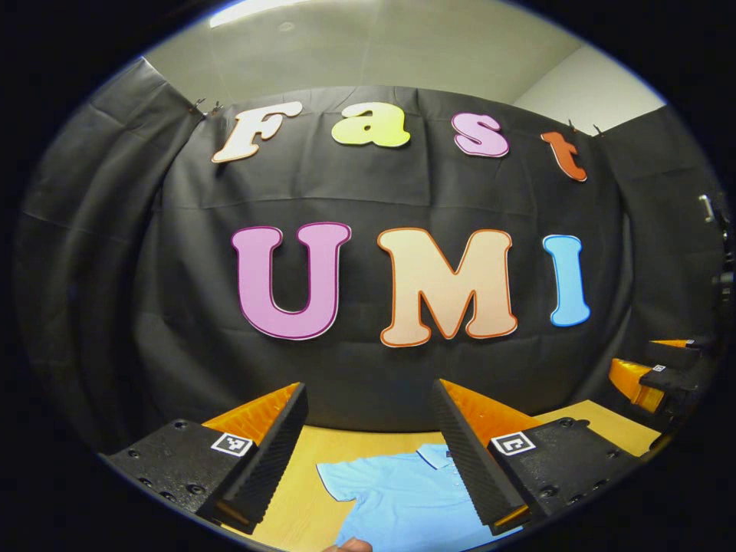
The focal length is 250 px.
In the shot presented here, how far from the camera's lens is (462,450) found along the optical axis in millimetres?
74

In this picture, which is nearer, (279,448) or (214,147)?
(279,448)

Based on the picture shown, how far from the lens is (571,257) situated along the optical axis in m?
0.494

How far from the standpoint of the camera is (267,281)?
0.559 meters

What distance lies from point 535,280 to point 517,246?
0.106 meters

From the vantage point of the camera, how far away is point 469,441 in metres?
0.070

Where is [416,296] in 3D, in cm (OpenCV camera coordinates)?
(10.7, 5.1, 52.9)

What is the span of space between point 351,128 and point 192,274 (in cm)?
68.4

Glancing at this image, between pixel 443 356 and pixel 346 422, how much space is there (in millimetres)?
330

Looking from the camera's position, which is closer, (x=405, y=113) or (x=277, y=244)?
(x=277, y=244)

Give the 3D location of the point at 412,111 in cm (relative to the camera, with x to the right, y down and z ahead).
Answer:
(14.4, -63.0, 64.1)

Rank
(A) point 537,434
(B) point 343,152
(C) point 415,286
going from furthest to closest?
(B) point 343,152, (C) point 415,286, (A) point 537,434

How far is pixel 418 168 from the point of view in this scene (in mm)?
586

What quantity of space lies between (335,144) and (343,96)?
32.2 centimetres

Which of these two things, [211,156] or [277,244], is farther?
[211,156]

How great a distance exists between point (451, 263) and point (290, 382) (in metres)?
0.517

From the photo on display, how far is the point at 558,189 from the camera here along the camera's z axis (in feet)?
1.771

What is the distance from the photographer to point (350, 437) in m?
0.515

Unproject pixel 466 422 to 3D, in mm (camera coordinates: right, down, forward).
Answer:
(45, 76, 87)

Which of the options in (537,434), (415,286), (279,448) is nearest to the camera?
(537,434)

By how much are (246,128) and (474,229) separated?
2.804 ft

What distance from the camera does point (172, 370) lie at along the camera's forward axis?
0.512 meters

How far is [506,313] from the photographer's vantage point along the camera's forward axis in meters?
0.505
